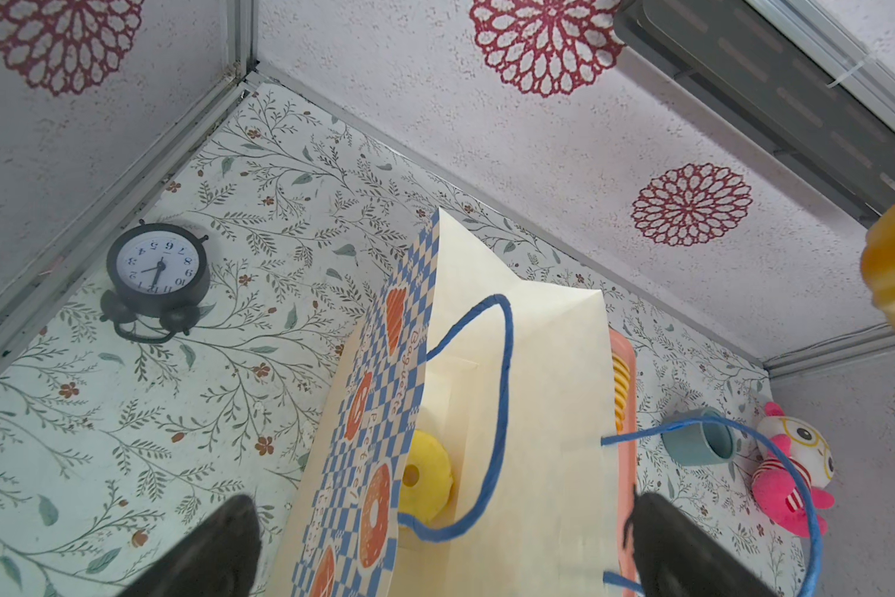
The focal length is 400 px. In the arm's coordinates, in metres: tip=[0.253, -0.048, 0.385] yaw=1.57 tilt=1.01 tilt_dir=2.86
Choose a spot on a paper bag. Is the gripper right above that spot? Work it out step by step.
Paper bag: at (359, 584)
Going straight down, the gripper lands at: (289, 519)
Gap right in the image ≈ 0.007 m
Gap up in the image ≈ -0.023 m
Image right, in the arm's axes = (cos(yaw), sin(yaw)) = (cos(1.57), sin(1.57)) = (0.001, 1.000)
Image up, in the arm's axes = (-sin(yaw), cos(yaw)) = (-1.000, 0.001)
Move = gap right * image right + gap up * image up = 0.007 * (0.001, 1.000) + (-0.023) * (-1.000, 0.001) = (0.023, 0.007) m
Goal = tip + move = (0.253, -0.048) + (0.023, 0.007) = (0.276, -0.041) m
Distance to move = sqrt(0.023^2 + 0.007^2) = 0.024 m
Lined up (within 0.02 m)? 0.024 >= 0.02, so no
